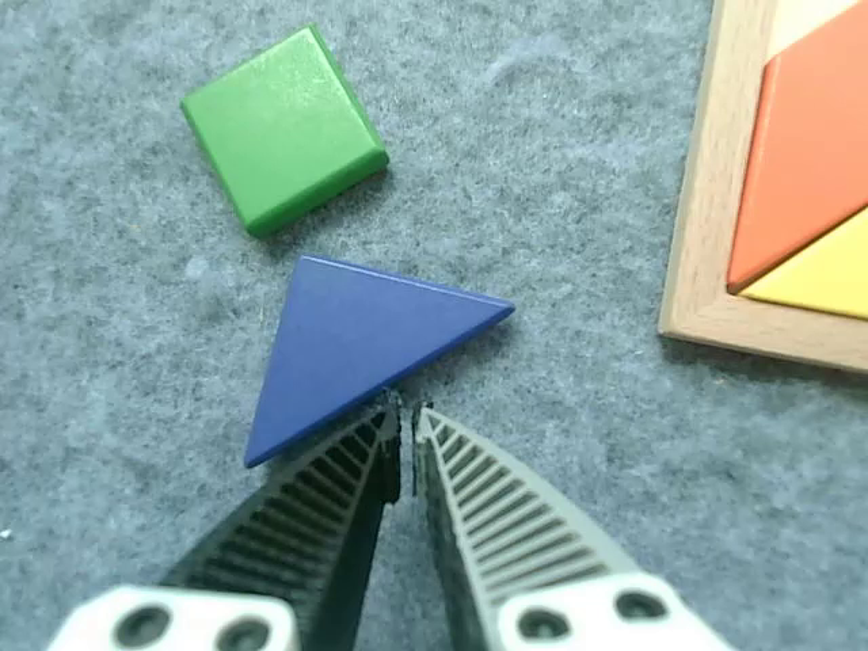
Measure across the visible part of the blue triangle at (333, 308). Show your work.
Real size ≈ 3.3 cm
Opposite edges: (303, 257), (381, 388)
Size in pixels = √((381 - 303)² + (388 - 257)²) = 152 px
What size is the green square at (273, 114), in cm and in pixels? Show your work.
Real size ≈ 3.6 cm
Opposite edges: (244, 64), (324, 203)
Size in pixels = √((324 - 244)² + (203 - 64)²) = 160 px
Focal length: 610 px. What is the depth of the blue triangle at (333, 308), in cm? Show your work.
Distance = focal length · real size / size in pixels = 610 · 3.3 / 152 = 13.2 cm
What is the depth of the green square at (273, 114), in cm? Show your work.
Distance = focal length · real size / size in pixels = 610 · 3.6 / 160 = 13.7 cm
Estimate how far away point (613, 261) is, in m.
0.133
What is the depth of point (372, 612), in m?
0.130
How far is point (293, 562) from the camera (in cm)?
8.7
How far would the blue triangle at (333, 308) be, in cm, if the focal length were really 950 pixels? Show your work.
Distance = focal length · real size / size in pixels = 950 · 3.3 / 152 = 20.6 cm
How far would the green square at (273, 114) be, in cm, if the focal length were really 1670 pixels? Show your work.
Distance = focal length · real size / size in pixels = 1670 · 3.6 / 160 = 37.6 cm
